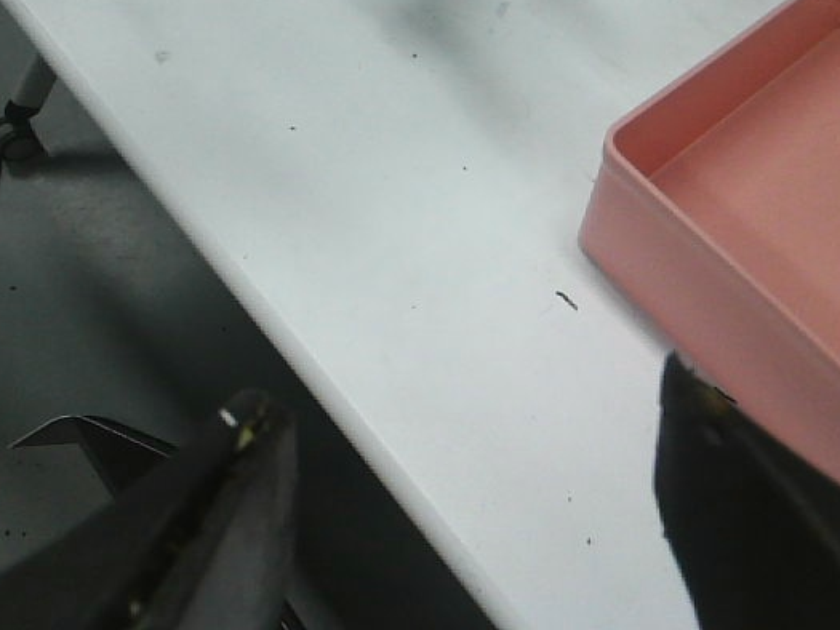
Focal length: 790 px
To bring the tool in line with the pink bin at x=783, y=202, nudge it right.
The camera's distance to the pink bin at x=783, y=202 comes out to 48.3 cm.
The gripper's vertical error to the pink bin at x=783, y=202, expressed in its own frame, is 8.4 cm down.
